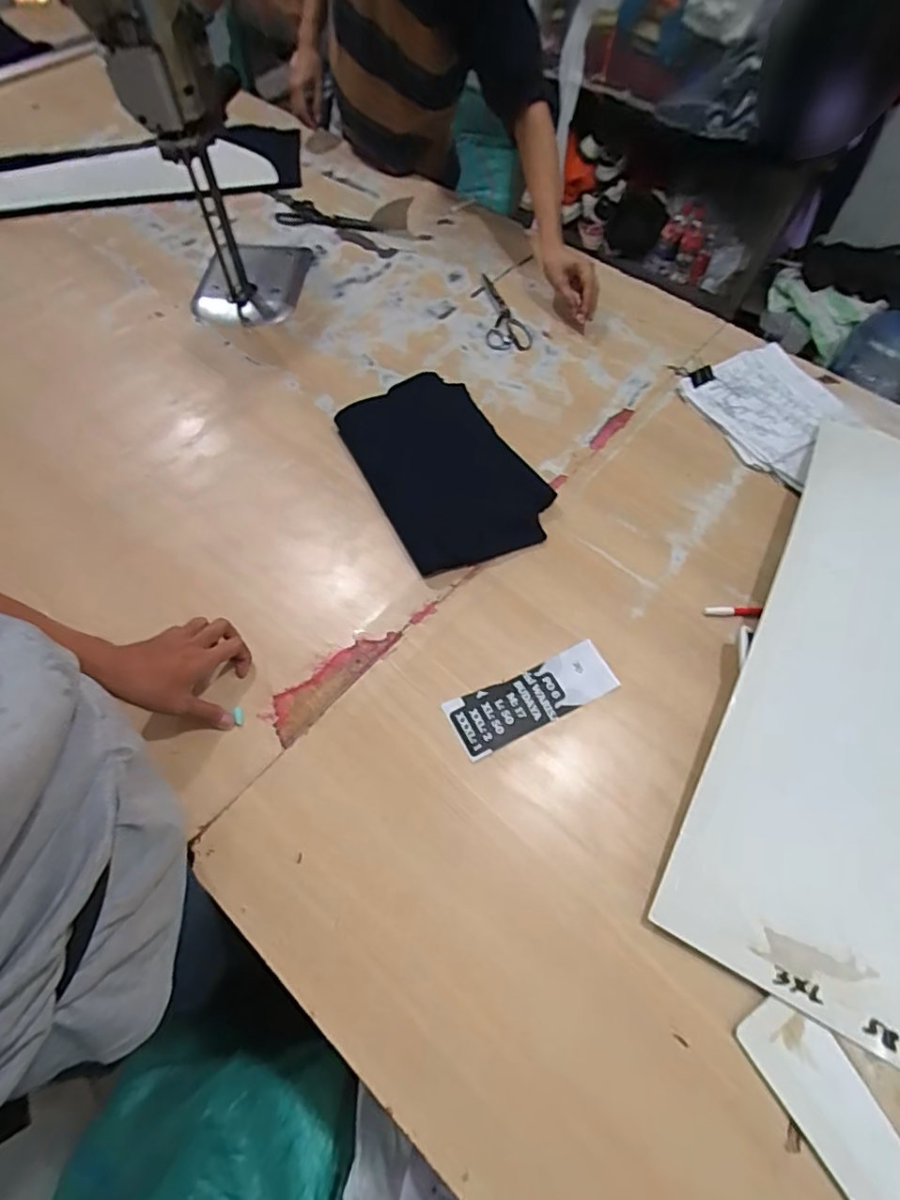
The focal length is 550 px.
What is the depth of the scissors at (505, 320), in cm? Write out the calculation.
Opposite edges: (481, 277), (532, 345)
True size across the view ≈ 16.1 cm
Size in pixels = √((532 - 481)² + (345 - 277)²) = 85 px
Distance from the camera = focal length × true size / size in pixels = 550 × 16.1 / 85 = 104.2 cm
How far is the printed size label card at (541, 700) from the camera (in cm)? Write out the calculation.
Opposite edges: (456, 734), (604, 660)
True size across the view ≈ 20.3 cm
Size in pixels = √((604 - 456)² + (734 - 660)²) = 165 px
Distance from the camera = focal length × true size / size in pixels = 550 × 20.3 / 165 = 67.7 cm
